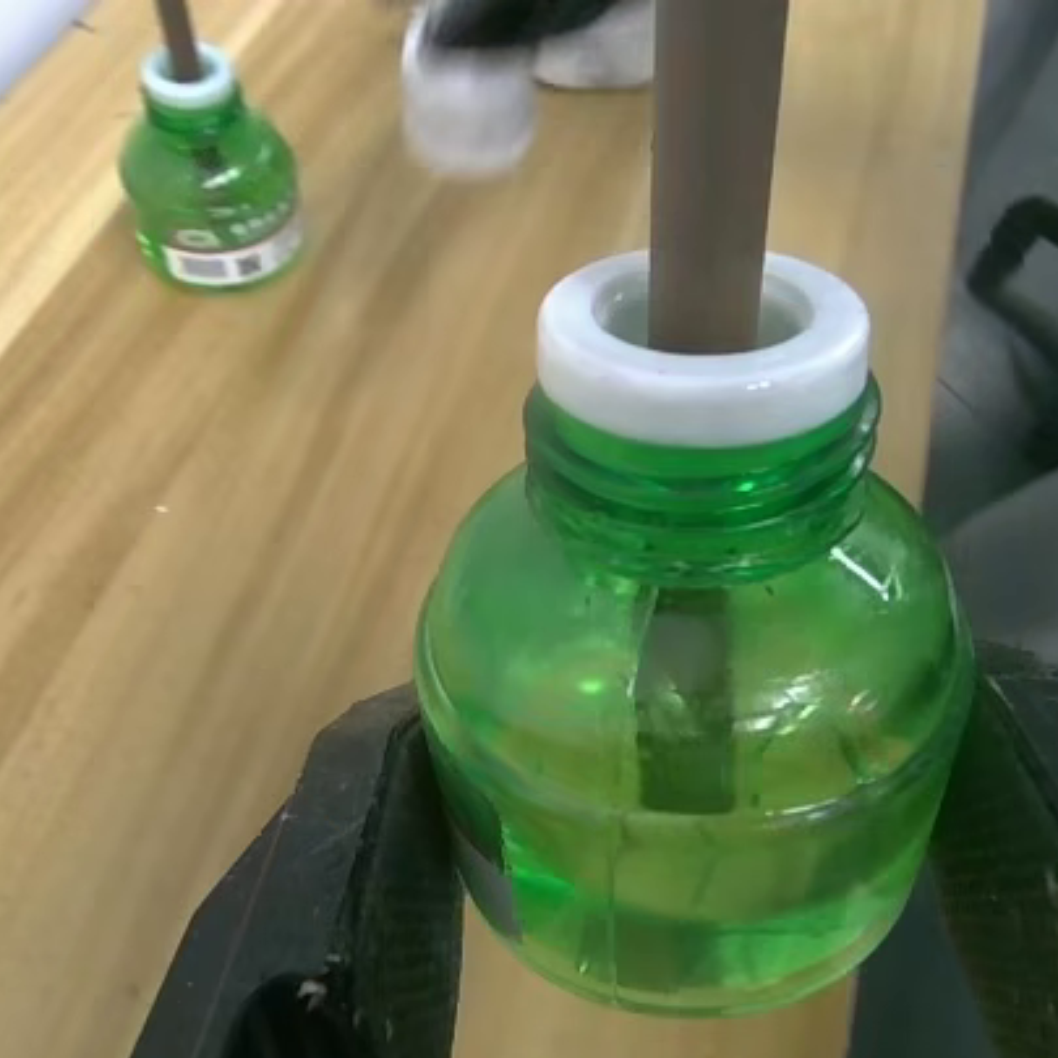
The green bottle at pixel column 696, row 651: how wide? 4.2cm
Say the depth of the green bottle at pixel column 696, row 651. 7.1cm
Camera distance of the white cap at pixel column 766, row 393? 6.3cm
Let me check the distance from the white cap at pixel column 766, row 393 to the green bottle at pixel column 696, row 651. 1.8cm
